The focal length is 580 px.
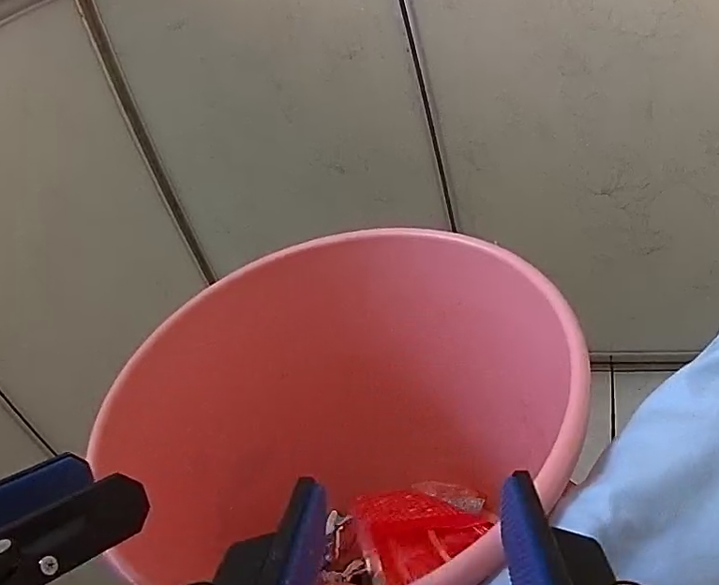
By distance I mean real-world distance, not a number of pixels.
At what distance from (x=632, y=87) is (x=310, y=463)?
0.46 m

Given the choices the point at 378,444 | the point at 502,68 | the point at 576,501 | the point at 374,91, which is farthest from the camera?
the point at 374,91

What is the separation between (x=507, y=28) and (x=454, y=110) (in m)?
0.11

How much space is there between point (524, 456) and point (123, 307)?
543 millimetres

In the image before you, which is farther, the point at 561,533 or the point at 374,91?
the point at 374,91

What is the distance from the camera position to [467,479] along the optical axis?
37.7cm

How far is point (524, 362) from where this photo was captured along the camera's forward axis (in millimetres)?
265

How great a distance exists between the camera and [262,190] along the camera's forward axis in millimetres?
718

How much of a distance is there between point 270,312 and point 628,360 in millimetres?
577

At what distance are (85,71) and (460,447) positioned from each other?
1.971ft

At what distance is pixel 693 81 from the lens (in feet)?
1.55

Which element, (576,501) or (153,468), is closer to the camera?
(576,501)

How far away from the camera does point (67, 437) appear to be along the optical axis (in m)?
0.58

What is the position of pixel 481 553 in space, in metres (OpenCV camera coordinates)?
(0.034, 0.075, 0.151)

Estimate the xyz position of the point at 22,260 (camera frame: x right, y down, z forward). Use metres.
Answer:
(-0.358, -0.041, 0.539)

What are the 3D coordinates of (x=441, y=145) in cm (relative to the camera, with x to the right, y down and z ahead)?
(8.6, -16.0, 61.0)

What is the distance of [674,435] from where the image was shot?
16.8cm

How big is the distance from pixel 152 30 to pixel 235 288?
0.46m

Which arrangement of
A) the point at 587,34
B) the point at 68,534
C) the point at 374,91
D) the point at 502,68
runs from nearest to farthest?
the point at 68,534, the point at 587,34, the point at 502,68, the point at 374,91

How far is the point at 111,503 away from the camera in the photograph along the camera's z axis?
14.1 centimetres

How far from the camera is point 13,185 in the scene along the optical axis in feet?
1.73

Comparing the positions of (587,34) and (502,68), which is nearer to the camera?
(587,34)

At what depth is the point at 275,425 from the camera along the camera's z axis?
35.0 cm
